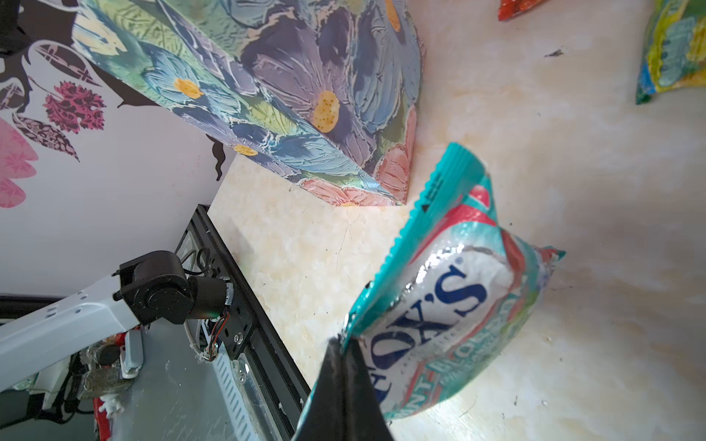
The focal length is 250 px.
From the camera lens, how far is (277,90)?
144 millimetres

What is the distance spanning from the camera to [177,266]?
14.09 inches

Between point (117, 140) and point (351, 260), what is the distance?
22.06 inches

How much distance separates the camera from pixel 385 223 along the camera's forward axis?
29.1cm

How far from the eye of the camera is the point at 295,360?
315mm

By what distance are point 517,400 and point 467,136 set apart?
21.7cm

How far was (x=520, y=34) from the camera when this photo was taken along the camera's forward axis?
0.256 m

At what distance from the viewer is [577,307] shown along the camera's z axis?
174 millimetres

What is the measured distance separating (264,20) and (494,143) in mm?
222

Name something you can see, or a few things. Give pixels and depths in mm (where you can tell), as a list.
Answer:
- bag (305, 76): 152 mm
- teal snack (458, 301)

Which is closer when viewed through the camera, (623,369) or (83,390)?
(623,369)

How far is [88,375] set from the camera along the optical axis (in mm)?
538

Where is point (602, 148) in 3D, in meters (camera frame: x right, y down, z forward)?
(0.201, -0.044, 0.191)

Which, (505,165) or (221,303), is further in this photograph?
(221,303)

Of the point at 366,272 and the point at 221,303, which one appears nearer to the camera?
the point at 366,272

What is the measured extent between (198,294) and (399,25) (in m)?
0.426

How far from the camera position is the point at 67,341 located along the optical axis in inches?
11.52

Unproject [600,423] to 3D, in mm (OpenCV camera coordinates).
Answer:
(161, 125, 154)
